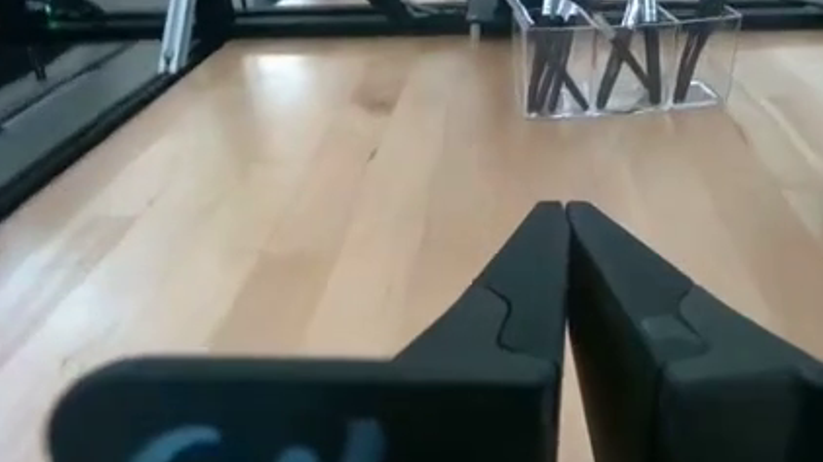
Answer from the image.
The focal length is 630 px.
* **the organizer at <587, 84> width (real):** 7 cm
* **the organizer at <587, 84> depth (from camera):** 54 cm
